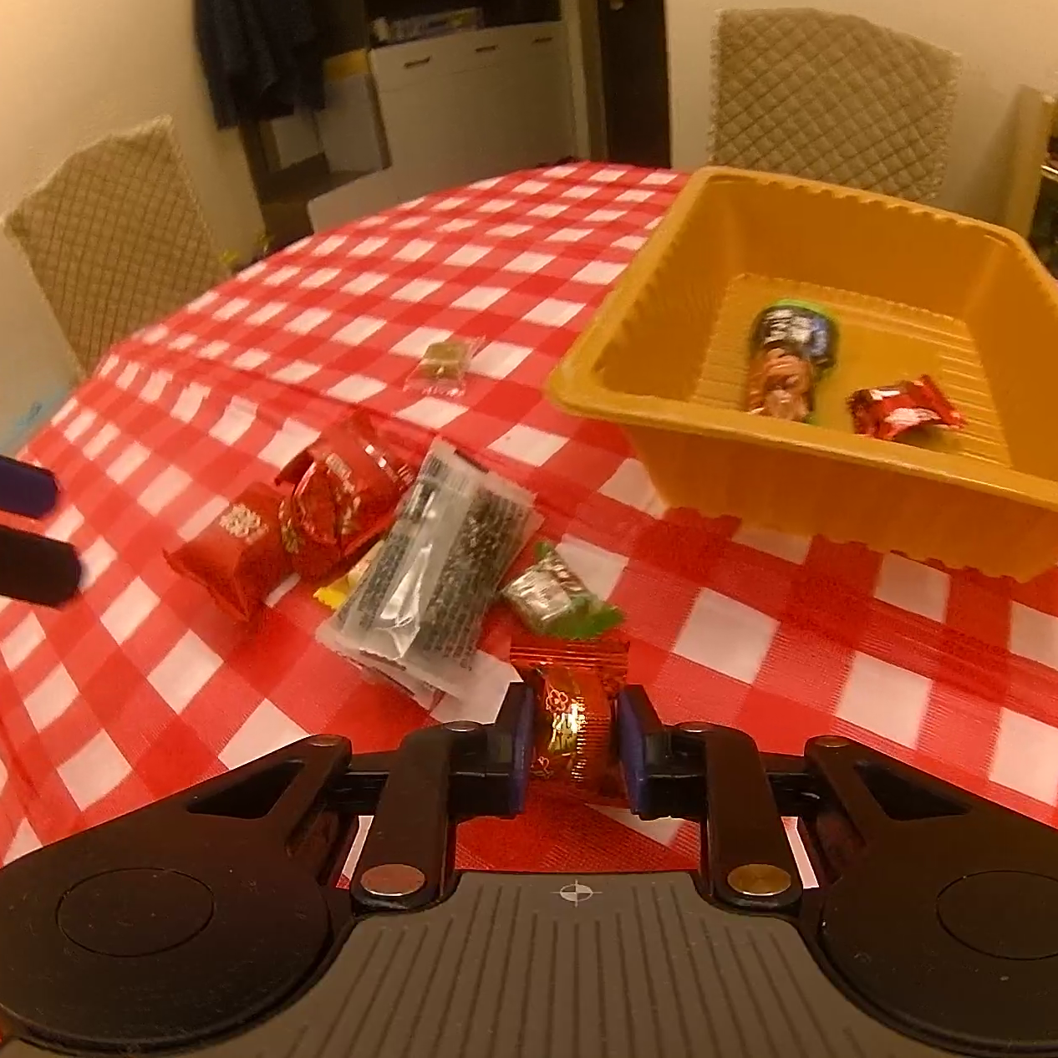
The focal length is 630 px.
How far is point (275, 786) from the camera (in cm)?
7.8
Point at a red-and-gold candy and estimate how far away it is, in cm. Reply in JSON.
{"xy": [572, 708], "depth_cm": 13.4}
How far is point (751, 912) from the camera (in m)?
0.05
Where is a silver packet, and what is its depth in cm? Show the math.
Position in the image: (434, 574)
Edge pixels: (386, 540), (494, 600)
Span in the image = sqrt((494 - 386)^2 + (600 - 540)^2) = 124 px
Real span ≈ 4.0 cm
Depth = focal length * real span / span in the image = 630 * 4.0 / 124 = 20.3 cm
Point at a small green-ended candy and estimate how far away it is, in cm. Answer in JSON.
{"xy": [556, 595], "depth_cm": 19.6}
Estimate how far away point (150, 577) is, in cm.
23.5
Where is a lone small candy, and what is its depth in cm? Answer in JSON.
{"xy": [443, 362], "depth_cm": 29.8}
